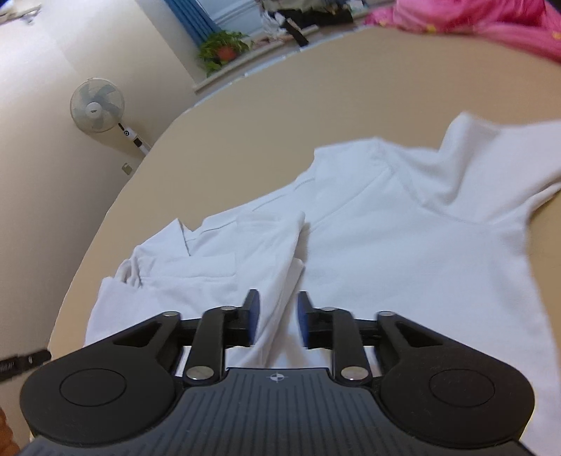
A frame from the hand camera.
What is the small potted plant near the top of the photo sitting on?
A ledge or shelf
What is the depth value of the point at (123, 77)? In meters, please. Just the number.
1.643
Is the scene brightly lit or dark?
Brightly lit
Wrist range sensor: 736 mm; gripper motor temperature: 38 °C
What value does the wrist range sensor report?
The wrist range sensor reports 736 mm.
Of the two, the point seen at (403, 245) and the point at (207, 52), which one is farther back?
point at (207, 52)
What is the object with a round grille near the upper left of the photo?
A white fan
